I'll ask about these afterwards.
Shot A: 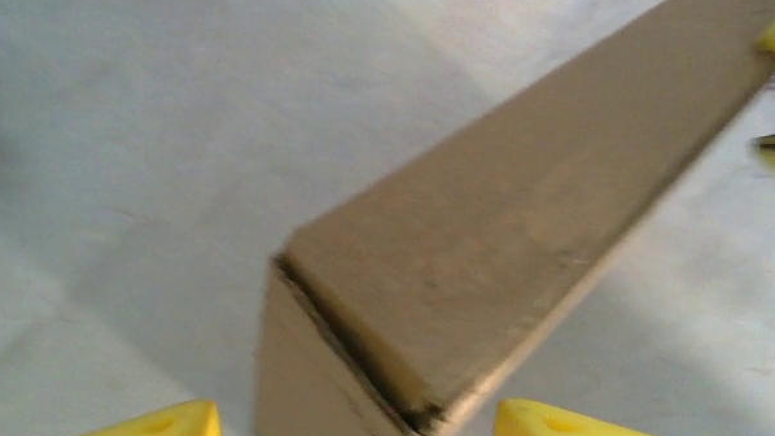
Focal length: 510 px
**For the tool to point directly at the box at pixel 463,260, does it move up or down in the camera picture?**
Up

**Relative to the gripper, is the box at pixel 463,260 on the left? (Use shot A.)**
No

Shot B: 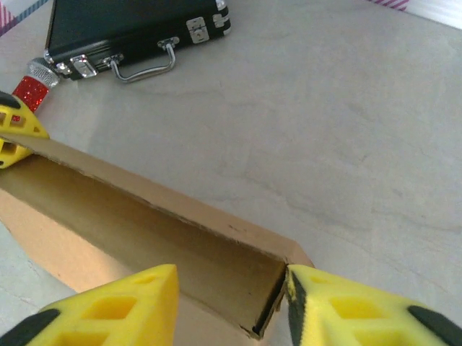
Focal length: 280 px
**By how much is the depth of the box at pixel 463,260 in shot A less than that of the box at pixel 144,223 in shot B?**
6.3 cm

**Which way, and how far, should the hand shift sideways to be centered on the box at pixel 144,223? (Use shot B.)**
Left: 5.4 cm

